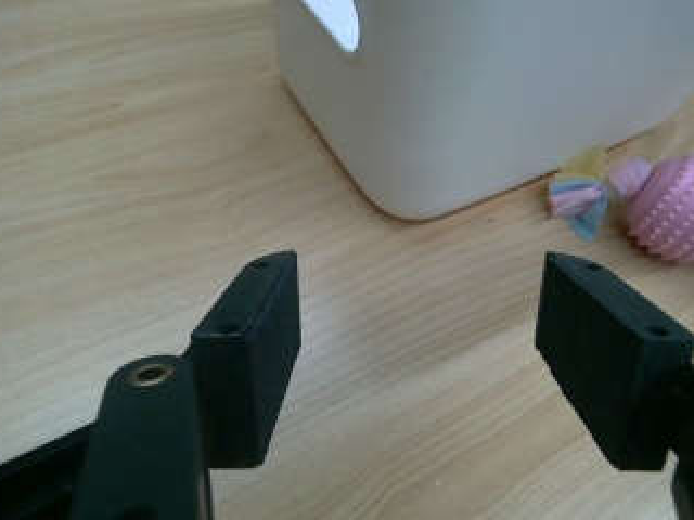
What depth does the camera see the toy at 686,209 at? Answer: 22.5 cm
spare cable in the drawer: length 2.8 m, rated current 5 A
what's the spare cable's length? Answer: 2.8 m
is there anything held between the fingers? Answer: No, nothing's held.
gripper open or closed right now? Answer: The gripper is open, with a wide gap between its jaws.
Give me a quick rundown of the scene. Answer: A white plastic container with a cutout in its side sits on a light wood-grain surface. To the right is a pink studded item with pastel fabric strips tied at its end. Two black gripper fingers reach in from the lower left and right.
